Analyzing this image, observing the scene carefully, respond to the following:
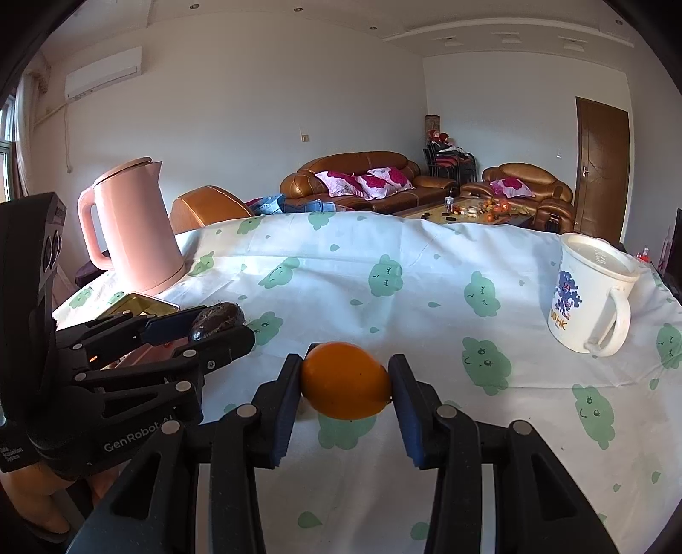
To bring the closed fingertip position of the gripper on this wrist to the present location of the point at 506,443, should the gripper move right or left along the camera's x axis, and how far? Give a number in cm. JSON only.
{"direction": "right", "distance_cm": 5.0}

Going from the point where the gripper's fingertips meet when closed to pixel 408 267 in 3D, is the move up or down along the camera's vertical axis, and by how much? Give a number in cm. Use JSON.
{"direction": "up", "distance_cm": 7.0}

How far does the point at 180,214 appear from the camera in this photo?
1.343m

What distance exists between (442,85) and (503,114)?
1.183 meters

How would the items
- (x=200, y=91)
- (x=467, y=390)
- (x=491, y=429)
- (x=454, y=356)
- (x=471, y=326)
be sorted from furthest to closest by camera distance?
1. (x=200, y=91)
2. (x=471, y=326)
3. (x=454, y=356)
4. (x=467, y=390)
5. (x=491, y=429)

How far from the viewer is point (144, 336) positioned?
5.23 inches

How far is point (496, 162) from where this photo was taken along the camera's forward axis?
317.7cm

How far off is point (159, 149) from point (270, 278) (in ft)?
7.983

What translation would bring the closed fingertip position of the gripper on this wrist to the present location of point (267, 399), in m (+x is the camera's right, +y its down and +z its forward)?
(-0.028, 0.001, -0.044)

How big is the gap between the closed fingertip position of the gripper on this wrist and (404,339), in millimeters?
117

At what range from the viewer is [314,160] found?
2.684 m

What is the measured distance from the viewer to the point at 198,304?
1.040ft

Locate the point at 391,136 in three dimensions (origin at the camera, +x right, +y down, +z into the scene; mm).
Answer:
(700, -2327, 3337)

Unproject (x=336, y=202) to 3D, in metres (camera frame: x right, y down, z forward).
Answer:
(-0.067, -0.752, 2.066)

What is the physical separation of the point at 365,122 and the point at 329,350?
371.0 cm

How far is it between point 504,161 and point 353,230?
4.118 metres

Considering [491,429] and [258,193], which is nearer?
[491,429]

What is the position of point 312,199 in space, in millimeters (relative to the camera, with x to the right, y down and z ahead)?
(-292, -873, 2302)

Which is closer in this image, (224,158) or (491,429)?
(491,429)

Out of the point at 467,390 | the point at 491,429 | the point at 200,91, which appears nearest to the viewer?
the point at 491,429

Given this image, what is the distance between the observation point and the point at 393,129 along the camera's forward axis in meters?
3.317

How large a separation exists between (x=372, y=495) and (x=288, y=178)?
2821 millimetres

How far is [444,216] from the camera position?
1652 millimetres

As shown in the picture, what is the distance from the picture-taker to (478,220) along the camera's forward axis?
5.026 feet

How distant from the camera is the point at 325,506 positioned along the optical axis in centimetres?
11.4

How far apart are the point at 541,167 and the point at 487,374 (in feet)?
13.597

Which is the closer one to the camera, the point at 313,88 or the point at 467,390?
the point at 467,390
